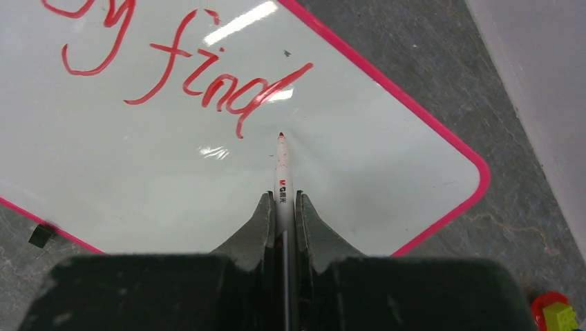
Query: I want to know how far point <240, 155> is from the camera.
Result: 209 millimeters
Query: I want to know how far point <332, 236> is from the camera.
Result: 90 millimeters
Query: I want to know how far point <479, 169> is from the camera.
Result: 193 millimeters
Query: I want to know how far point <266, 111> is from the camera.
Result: 191 millimeters
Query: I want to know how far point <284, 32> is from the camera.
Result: 167 millimeters
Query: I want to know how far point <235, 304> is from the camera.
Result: 38 millimeters
